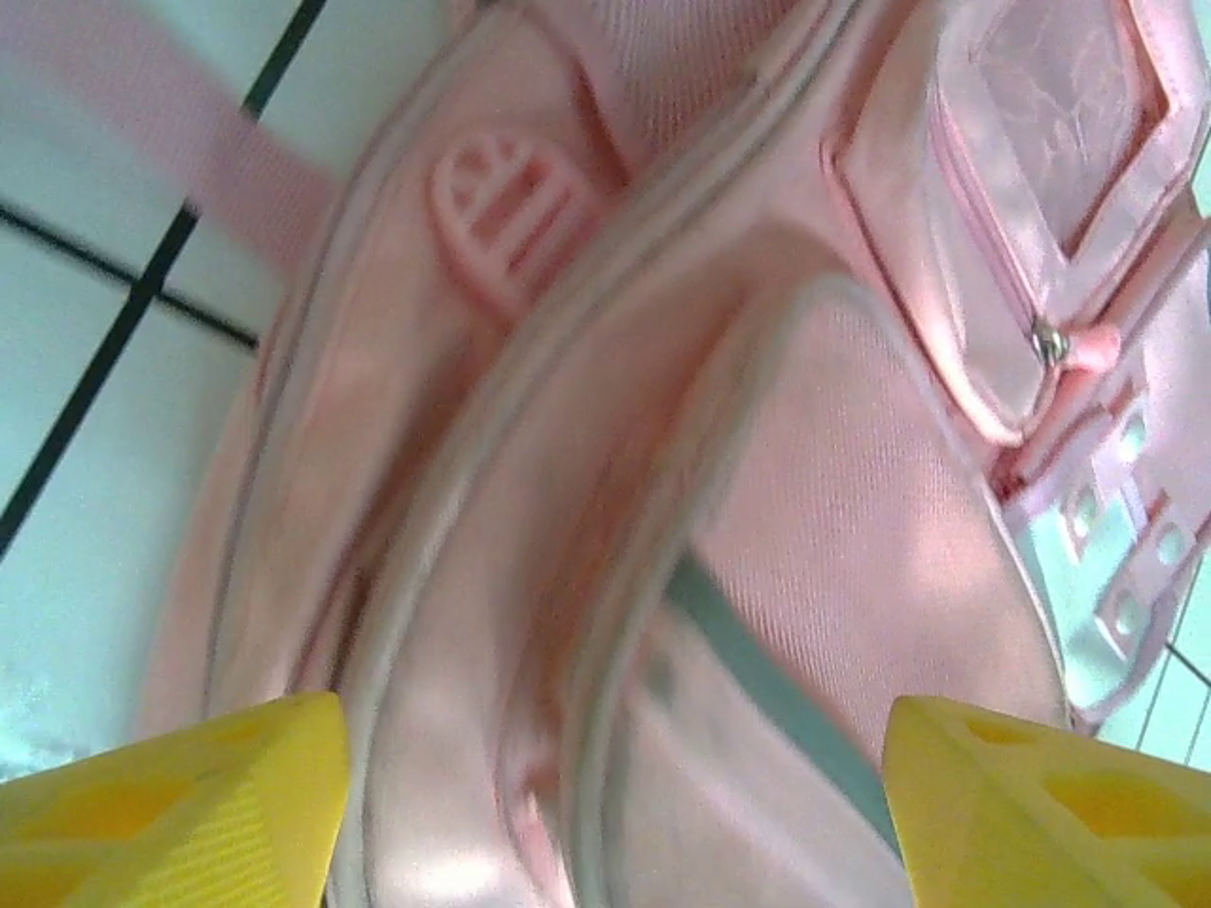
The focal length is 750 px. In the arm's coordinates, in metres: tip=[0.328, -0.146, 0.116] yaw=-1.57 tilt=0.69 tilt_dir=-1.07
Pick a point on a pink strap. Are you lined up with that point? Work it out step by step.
Pink strap: pixel (95, 48)
Going straight down, the gripper lands at: (347, 544)
Offset right in the picture ≈ -0.042 m
Offset up in the picture ≈ 0.104 m
Picture right, in the arm's axes = (cos(yaw), sin(yaw)) = (cos(-1.57), sin(-1.57)) = (0.001, -1.000)
Picture up, in the arm's axes = (-sin(yaw), cos(yaw)) = (1.000, 0.001)
Move = offset right × picture right + offset up × picture up = -0.042 × (0.001, -1.000) + 0.104 × (1.000, 0.001) = (0.104, 0.042) m
Goal = tip + move = (0.328, -0.146) + (0.104, 0.042) = (0.432, -0.104) m
Distance to move = √(0.104² + 0.042²) = 0.112 m
Lined up (within 0.02 m)? 0.112 ≥ 0.02, so no
